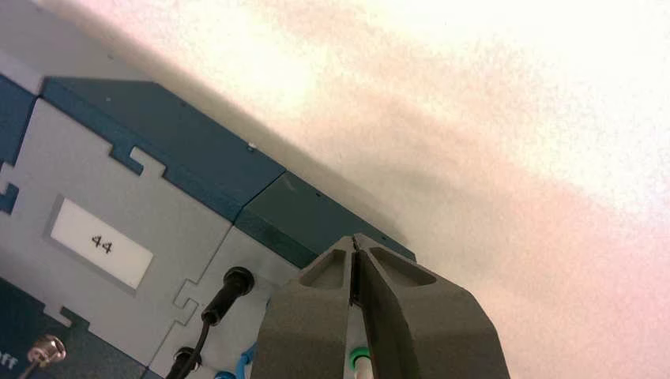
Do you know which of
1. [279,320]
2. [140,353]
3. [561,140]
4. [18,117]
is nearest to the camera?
[279,320]

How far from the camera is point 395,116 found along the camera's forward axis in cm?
20.4

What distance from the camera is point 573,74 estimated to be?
0.186 m

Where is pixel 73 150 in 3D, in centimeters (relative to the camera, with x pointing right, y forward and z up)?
(-10.9, 14.2, 1.7)

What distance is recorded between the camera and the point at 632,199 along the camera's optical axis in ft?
0.655

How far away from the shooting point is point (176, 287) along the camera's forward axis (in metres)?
0.153

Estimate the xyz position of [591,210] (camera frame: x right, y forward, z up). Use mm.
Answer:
(161, 205, -12)

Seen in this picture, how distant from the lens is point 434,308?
77 mm

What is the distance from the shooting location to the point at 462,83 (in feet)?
0.637

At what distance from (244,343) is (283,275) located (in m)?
0.042

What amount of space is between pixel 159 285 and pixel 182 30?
153 millimetres

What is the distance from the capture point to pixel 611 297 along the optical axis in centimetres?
21.8

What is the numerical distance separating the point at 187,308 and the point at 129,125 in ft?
0.280

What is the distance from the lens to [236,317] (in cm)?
15.3

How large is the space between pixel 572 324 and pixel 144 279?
10.48 inches

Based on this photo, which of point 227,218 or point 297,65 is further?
point 297,65

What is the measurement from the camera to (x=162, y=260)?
150 millimetres

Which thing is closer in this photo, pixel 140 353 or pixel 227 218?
pixel 227 218

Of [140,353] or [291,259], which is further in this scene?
[140,353]

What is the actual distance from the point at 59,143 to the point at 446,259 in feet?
0.726

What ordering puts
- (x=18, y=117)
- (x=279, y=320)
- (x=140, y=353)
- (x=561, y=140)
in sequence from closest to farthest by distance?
1. (x=279, y=320)
2. (x=18, y=117)
3. (x=140, y=353)
4. (x=561, y=140)

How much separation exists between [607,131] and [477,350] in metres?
0.190

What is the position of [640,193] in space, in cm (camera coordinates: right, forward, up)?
(18.5, 19.8, -0.1)
